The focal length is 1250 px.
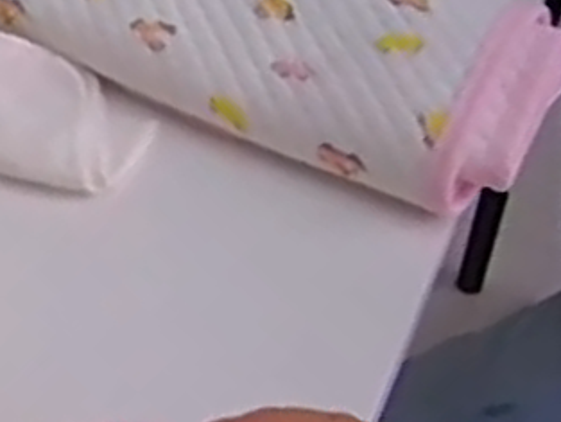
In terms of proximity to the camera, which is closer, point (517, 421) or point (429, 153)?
point (429, 153)

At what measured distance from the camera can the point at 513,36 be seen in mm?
548

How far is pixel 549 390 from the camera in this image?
2.641 ft

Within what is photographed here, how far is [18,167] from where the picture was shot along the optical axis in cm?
52.8

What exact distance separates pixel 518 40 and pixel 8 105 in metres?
0.226

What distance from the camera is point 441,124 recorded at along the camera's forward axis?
1.697 feet

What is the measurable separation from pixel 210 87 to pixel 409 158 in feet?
0.307

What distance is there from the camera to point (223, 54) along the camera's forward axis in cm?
54.9

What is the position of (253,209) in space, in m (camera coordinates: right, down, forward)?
(-0.012, -0.001, 0.543)

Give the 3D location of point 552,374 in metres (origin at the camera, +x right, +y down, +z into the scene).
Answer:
(0.171, 0.103, 0.806)

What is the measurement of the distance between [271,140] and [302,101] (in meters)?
0.023

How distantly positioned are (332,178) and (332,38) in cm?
6.1

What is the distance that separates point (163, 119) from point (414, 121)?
0.118 meters

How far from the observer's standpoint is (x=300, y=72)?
539 millimetres

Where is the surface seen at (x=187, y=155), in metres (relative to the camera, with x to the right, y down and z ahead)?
(-0.041, -0.025, 0.550)

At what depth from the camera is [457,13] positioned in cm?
55.4

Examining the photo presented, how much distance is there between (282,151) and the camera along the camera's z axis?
54.6cm

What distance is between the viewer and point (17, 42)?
0.569 metres

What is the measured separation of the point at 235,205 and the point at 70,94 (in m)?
0.094
